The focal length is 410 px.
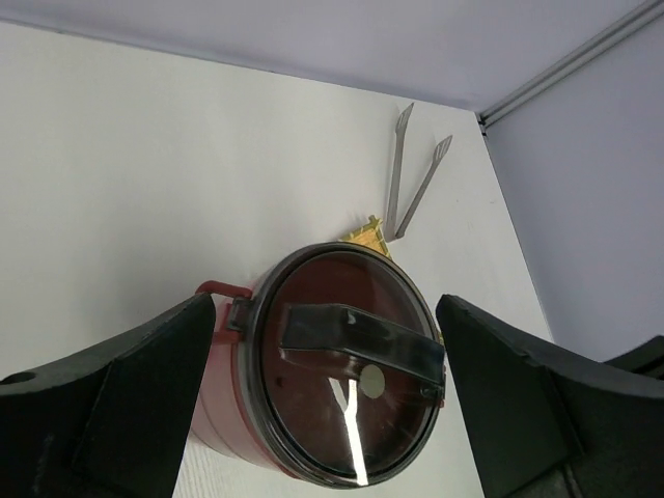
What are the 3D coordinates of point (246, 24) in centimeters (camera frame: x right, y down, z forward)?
(-11.3, -29.7, 52.1)

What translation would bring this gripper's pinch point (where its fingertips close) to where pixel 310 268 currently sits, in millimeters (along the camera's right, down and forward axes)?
(-12, -10, 92)

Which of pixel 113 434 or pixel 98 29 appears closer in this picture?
pixel 113 434

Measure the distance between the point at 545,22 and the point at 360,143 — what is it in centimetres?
37.0

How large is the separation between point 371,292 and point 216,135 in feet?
1.161

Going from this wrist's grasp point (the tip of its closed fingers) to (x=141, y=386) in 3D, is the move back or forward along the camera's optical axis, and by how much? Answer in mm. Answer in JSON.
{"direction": "back", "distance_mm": 56}

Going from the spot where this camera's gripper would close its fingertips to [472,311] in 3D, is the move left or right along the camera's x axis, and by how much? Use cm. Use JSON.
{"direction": "right", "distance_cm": 4.4}

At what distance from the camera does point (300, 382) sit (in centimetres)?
21.3

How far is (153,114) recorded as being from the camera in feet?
1.573

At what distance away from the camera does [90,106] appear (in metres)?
0.443

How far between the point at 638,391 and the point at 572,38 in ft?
2.875

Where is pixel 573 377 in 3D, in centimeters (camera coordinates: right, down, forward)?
(4.5, 2.3, 7.5)

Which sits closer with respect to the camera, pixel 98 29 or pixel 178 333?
pixel 178 333

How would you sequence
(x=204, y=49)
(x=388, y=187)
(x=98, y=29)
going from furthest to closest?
(x=388, y=187) → (x=204, y=49) → (x=98, y=29)

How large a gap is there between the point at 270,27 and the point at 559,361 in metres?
0.572

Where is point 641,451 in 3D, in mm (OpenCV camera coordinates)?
(43, 28, 57)

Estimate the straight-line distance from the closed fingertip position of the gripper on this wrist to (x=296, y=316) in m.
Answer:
0.065

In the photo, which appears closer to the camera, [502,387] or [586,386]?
[586,386]

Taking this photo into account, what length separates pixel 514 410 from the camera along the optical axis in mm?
92

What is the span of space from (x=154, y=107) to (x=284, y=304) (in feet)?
1.252

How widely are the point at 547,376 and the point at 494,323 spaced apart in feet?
0.115

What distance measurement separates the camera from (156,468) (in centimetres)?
10.1

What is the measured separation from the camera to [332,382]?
221 millimetres

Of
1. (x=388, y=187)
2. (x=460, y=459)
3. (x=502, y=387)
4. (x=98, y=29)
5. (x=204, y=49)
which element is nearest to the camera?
(x=502, y=387)

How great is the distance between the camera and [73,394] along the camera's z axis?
0.226 feet

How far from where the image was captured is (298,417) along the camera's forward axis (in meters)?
0.208

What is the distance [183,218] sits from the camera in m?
0.463
